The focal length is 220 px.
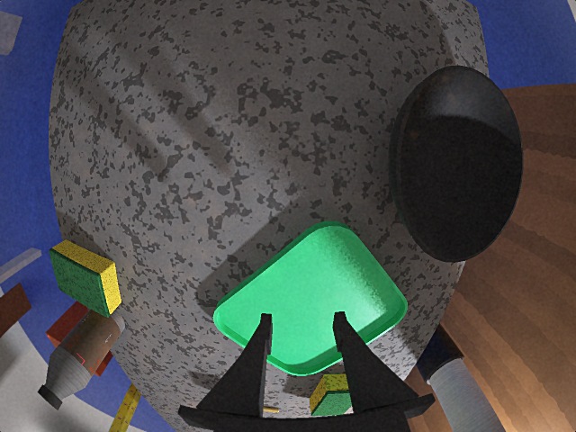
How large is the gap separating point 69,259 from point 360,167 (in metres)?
0.33

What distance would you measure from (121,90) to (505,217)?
0.38 m

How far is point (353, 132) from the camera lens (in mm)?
172

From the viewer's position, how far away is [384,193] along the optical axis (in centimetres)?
18.8

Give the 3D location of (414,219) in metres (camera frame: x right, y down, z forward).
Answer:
(0.108, 0.003, 0.170)

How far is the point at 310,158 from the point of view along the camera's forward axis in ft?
0.58

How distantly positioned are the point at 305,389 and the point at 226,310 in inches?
8.06

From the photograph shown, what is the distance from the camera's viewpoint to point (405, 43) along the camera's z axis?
0.474 feet

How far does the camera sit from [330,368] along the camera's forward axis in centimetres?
26.1

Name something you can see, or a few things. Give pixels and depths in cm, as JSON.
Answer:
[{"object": "tray", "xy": [313, 299], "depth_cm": 21.6}, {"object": "sponge", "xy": [330, 396], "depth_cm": 23.3}, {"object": "bowl", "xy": [455, 163], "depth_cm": 17.6}, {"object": "bottle", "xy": [86, 350], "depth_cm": 14.9}]

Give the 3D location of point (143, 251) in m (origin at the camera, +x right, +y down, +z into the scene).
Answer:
(-0.152, 0.037, 0.199)

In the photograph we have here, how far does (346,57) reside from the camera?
0.15 meters

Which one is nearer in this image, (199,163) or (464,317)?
(199,163)

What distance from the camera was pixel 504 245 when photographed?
0.36 metres

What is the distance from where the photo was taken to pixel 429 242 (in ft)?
0.51

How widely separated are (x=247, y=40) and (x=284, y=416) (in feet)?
1.86

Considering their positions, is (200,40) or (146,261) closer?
(200,40)

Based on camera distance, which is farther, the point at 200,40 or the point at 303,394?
the point at 303,394
